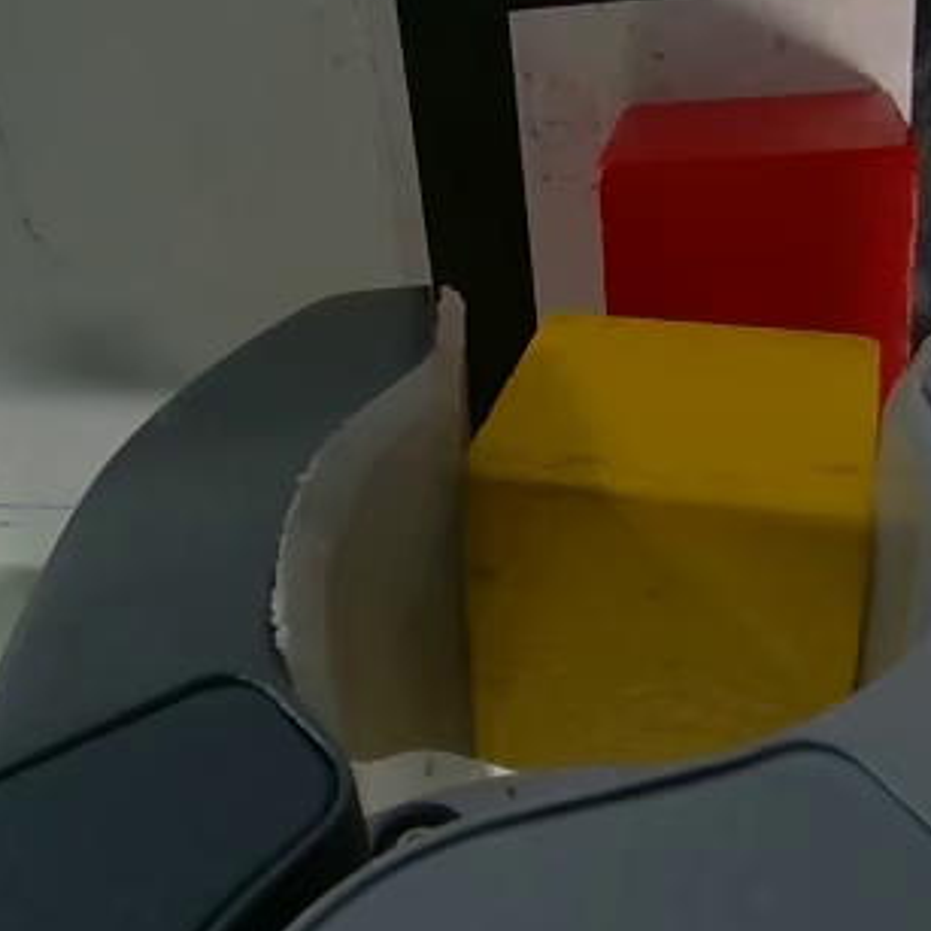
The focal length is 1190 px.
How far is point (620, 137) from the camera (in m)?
0.171
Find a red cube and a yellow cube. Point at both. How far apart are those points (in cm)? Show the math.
Red cube: pixel (759, 216), depth: about 15.5 cm
Yellow cube: pixel (668, 538), depth: about 11.3 cm
Offset in the image plane: about 4.2 cm
Depth offset = 15.5 - 11.3 = 4.2 cm
Straight-line distance = sqrt(offset in the image plane^2 + depth offset^2) = sqrt(4.2^2 + 4.2^2) = 5.9 cm
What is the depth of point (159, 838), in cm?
6.6
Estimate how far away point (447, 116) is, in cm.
19.8
